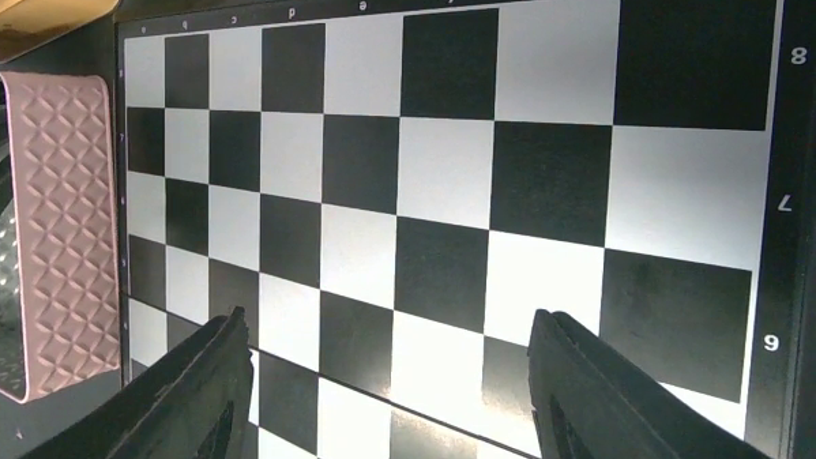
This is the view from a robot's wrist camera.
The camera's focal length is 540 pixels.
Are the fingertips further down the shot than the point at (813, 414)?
No.
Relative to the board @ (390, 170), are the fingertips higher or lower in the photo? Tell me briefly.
The fingertips are lower in the photo.
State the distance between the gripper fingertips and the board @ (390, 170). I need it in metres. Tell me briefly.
About 0.082 metres from the board.
